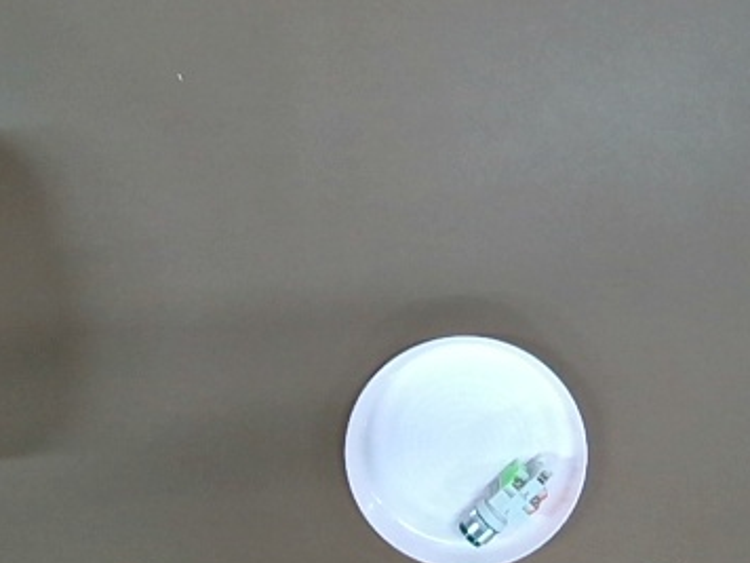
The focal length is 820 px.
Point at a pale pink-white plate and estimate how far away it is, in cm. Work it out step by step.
Location: (422, 458)
Endpoints: (344, 453), (588, 453)
Apparent size = 588 - 344 = 244 px
Real size ≈ 18.7 cm
Distance from the camera = focal length · real size / apparent size = 820 · 18.7 / 244 = 62.8 cm
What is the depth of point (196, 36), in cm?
60.8
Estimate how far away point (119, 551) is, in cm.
65.6
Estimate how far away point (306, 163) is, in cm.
61.7
